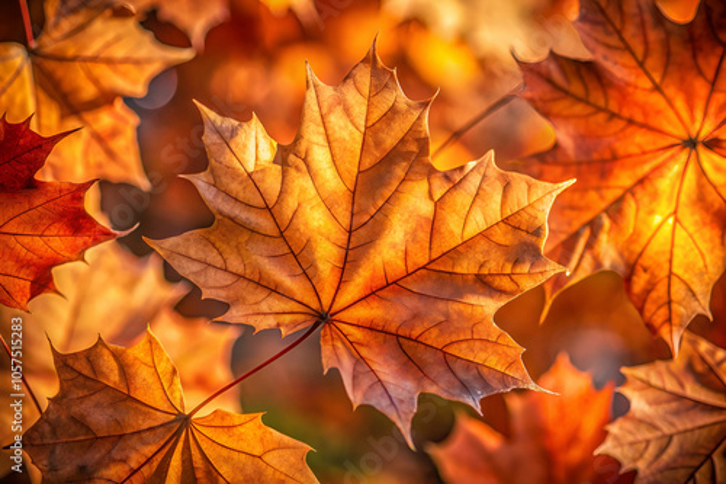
### whether the leaf stalk at (x=259, y=366) is farther from the viewer than the spot at pixel (x=683, y=227)
no

### whether the spot at pixel (x=681, y=390) is farther from the viewer than the spot at pixel (x=401, y=154)
yes

### Check whether the distance from the camera to the spot at pixel (x=687, y=345) exceeds 50 cm.
no

### how far away is the leaf stalk at (x=259, y=366) from the spot at pixel (x=687, y=345)
16.0 cm

### Report the point-to-point distance between the spot at pixel (x=683, y=227) and the spot at pixel (x=681, y=390).
6.1 cm

